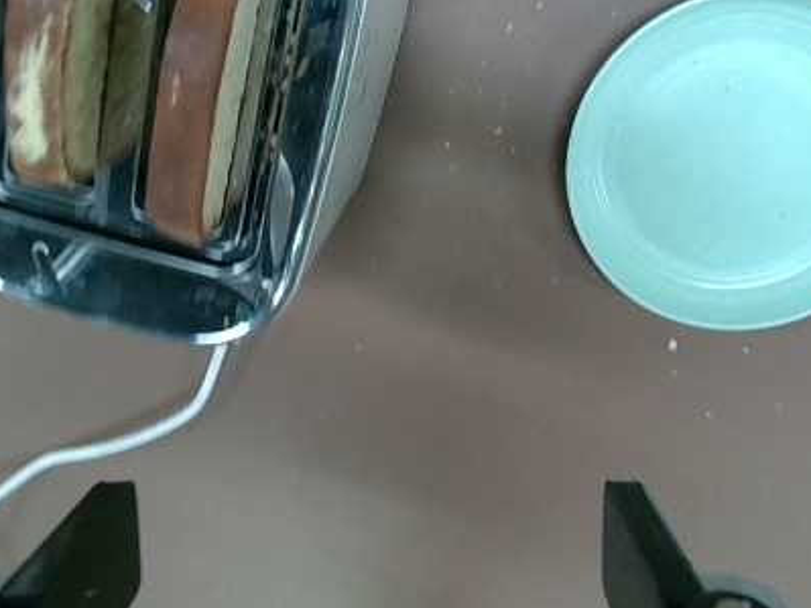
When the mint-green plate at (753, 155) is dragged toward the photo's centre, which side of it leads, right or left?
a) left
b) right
a) left

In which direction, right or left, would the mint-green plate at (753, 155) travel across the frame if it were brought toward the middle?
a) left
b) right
a) left

